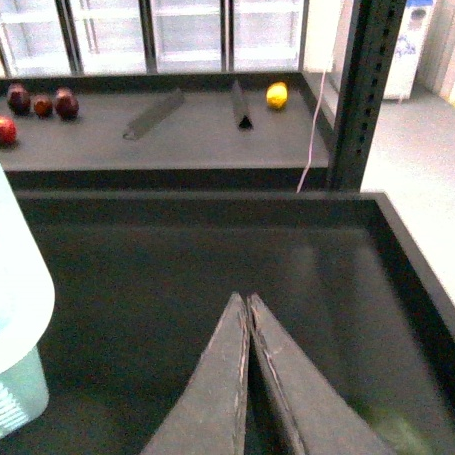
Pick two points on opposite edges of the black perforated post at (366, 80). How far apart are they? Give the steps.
Physical size ≈ 6.7 cm
Endpoints: (344, 75), (385, 85)
Size in the image = √((385 - 344)² + (85 - 75)²) = 42 px
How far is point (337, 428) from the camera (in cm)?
6.0
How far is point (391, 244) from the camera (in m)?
0.659
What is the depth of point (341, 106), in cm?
70.3
